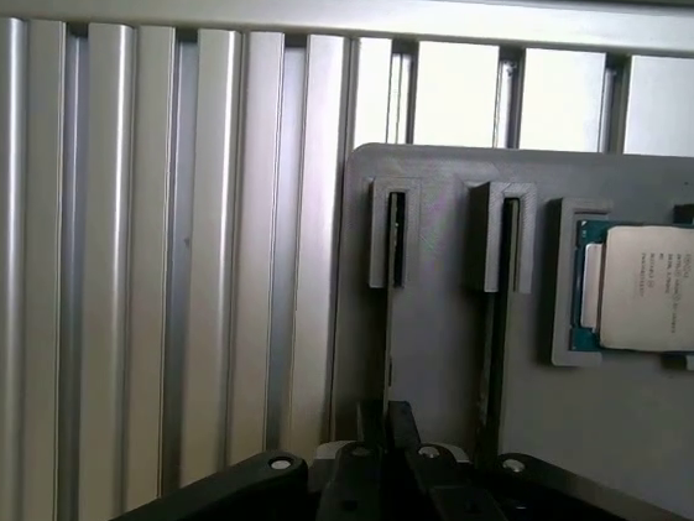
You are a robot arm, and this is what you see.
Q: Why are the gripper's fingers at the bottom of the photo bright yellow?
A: The gripper's fingers are black, not bright yellow.
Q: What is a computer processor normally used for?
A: It carries out the instructions of the programs that run on a computer.
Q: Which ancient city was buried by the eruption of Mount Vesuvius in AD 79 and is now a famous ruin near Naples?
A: Pompeii was buried by the eruption of Mount Vesuvius in AD 79.
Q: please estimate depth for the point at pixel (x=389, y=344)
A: 6.8 inches.
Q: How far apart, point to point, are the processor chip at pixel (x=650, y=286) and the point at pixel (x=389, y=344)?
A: 3.6 inches.
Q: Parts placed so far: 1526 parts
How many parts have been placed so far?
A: 1526 parts
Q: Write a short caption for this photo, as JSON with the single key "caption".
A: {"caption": "A black gripper over a grey plate with slotted holders, on a ridged metal surface"}
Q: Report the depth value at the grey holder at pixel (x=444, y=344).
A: 7.0 inches.
